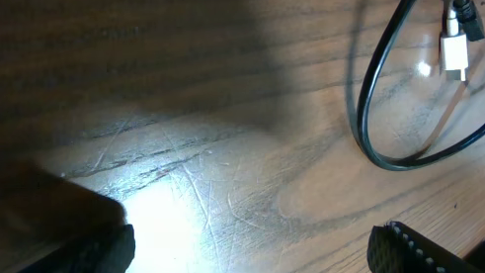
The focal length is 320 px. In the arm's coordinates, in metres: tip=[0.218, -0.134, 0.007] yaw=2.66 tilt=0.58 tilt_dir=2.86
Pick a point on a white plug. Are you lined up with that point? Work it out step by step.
White plug: at (453, 46)
Where the gripper would land: (214, 203)
Gap right in the image: about 0.125 m
Gap up in the image: about 0.050 m
Image right, in the arm's axes = (cos(yaw), sin(yaw)) = (cos(2.66), sin(2.66)) = (-0.886, 0.463)
Image up, in the arm's axes = (-sin(yaw), cos(yaw)) = (-0.463, -0.886)
Move = gap right * image right + gap up * image up = 0.125 * (-0.886, 0.463) + 0.050 * (-0.463, -0.886) = (-0.134, 0.014) m
Target = tip + move = (0.218, -0.134) + (-0.134, 0.014) = (0.084, -0.120) m
Distance to move = sqrt((-0.134)^2 + 0.014^2) = 0.135 m
Lined up (within 0.02 m)? 0.135 >= 0.02, so no
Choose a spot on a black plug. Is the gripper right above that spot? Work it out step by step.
Black plug: at (469, 18)
Where the gripper would land: (214, 203)
Gap right in the image: about 0.126 m
Gap up in the image: about 0.063 m
Image right, in the arm's axes = (cos(yaw), sin(yaw)) = (cos(2.66), sin(2.66)) = (-0.886, 0.463)
Image up, in the arm's axes = (-sin(yaw), cos(yaw)) = (-0.463, -0.886)
Move = gap right * image right + gap up * image up = 0.126 * (-0.886, 0.463) + 0.063 * (-0.463, -0.886) = (-0.141, 0.003) m
Target = tip + move = (0.218, -0.134) + (-0.141, 0.003) = (0.077, -0.131) m
Distance to move = sqrt((-0.141)^2 + 0.003^2) = 0.141 m
Lined up (within 0.02 m)? 0.141 >= 0.02, so no
